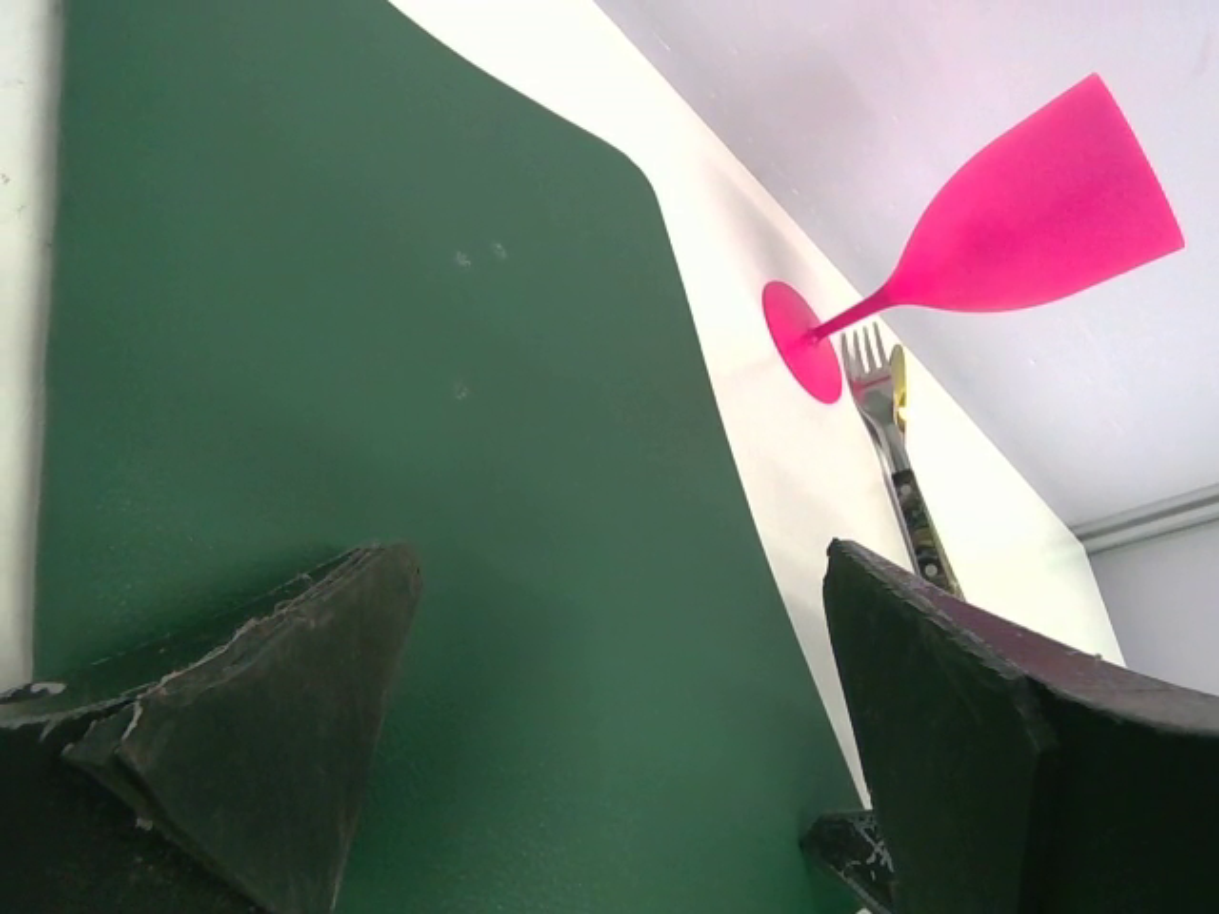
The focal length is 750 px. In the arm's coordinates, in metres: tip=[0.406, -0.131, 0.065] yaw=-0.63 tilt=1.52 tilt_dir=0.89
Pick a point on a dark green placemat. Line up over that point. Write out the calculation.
Dark green placemat: pixel (370, 303)
Where the gripper would land: (470, 618)
Error right in the image ≈ -0.046 m
Error up in the image ≈ 0.069 m
Image right, in the arm's axes = (cos(yaw), sin(yaw)) = (cos(-0.63), sin(-0.63)) = (0.808, -0.589)
Image up, in the arm's axes = (-sin(yaw), cos(yaw)) = (0.589, 0.808)
Move = error right × image right + error up × image up = -0.046 × (0.808, -0.589) + 0.069 × (0.589, 0.808) = (0.003, 0.083) m
Goal = tip + move = (0.406, -0.131) + (0.003, 0.083) = (0.409, -0.048) m
Length of the move = √(0.003² + 0.083²) = 0.083 m
Already lined up (within 0.02 m)? 0.083 ≥ 0.02, so no
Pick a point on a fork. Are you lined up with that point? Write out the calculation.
Fork: pixel (865, 360)
Where the gripper would land: (470, 618)
Error right in the image ≈ 0.242 m
Error up in the image ≈ 0.241 m
Image right, in the arm's axes = (cos(yaw), sin(yaw)) = (cos(-0.63), sin(-0.63)) = (0.808, -0.589)
Image up, in the arm's axes = (-sin(yaw), cos(yaw)) = (0.589, 0.808)
Move = error right × image right + error up × image up = 0.242 × (0.808, -0.589) + 0.241 × (0.589, 0.808) = (0.337, 0.052) m
Goal = tip + move = (0.406, -0.131) + (0.337, 0.052) = (0.743, -0.079) m
Length of the move = √(0.337² + 0.052²) = 0.341 m
Lined up (within 0.02 m)? 0.341 ≥ 0.02, so no
